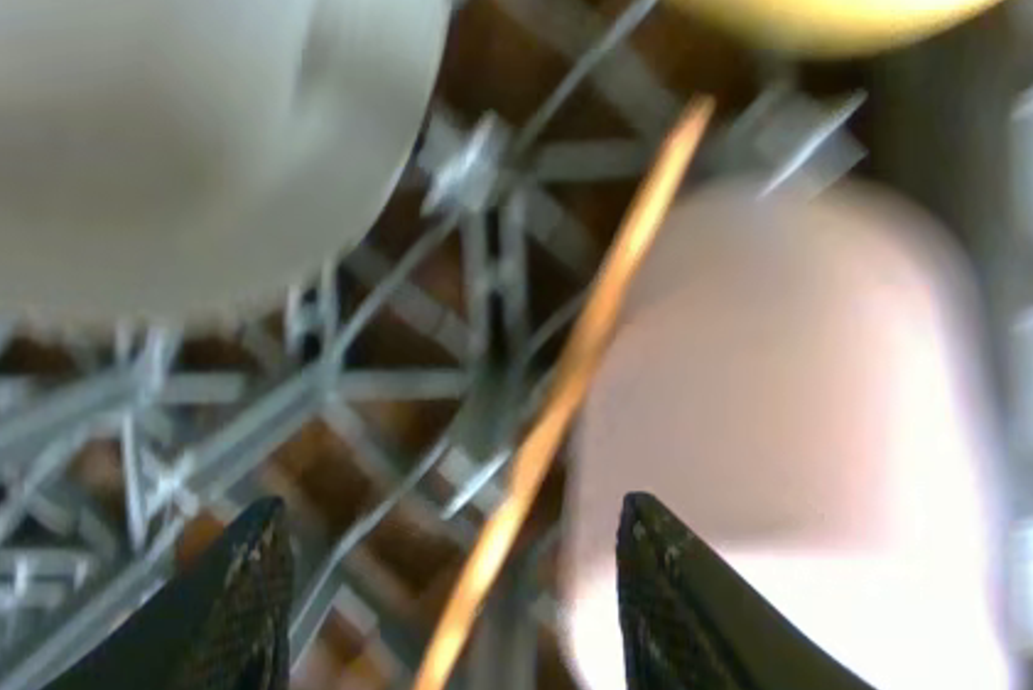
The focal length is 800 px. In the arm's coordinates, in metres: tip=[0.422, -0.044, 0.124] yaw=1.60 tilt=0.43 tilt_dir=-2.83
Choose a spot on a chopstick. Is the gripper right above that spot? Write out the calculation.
Chopstick: pixel (572, 391)
Going straight down, the gripper lands at: (488, 438)
Offset right in the picture: about 0.015 m
Offset up in the picture: about 0.004 m
Picture right, in the arm's axes = (cos(yaw), sin(yaw)) = (cos(1.60), sin(1.60)) = (-0.029, 1.000)
Picture up, in the arm's axes = (-sin(yaw), cos(yaw)) = (-1.000, -0.029)
Move = offset right * picture right + offset up * picture up = 0.015 * (-0.029, 1.000) + 0.004 * (-1.000, -0.029) = (-0.004, 0.015) m
New position = tip + move = (0.422, -0.044) + (-0.004, 0.015) = (0.418, -0.029) m
Distance to move = sqrt((-0.004)^2 + 0.015^2) = 0.016 m
Lined up (within 0.02 m)? 0.016 < 0.02, so yes
